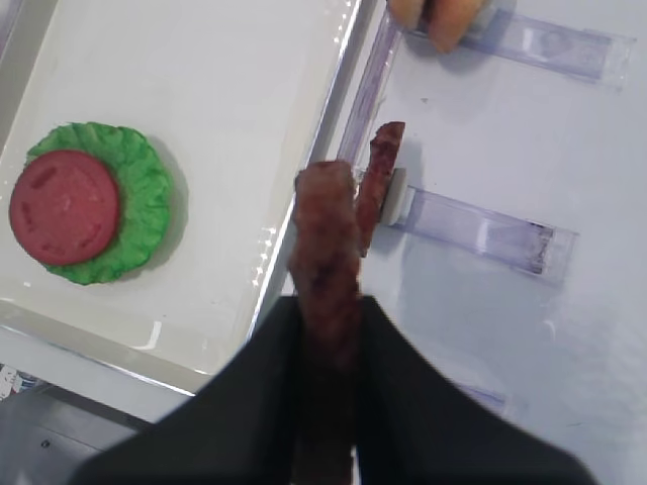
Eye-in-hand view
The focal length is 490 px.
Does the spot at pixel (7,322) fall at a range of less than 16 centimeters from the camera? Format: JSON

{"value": false}

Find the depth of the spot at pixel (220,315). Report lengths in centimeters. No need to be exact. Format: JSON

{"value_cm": 37}

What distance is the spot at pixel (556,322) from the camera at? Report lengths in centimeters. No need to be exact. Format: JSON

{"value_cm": 35}

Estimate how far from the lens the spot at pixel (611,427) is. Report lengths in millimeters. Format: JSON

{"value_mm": 345}

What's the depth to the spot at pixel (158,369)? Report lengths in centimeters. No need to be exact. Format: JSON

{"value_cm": 36}

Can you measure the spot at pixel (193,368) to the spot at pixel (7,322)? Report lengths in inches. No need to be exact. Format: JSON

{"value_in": 6}

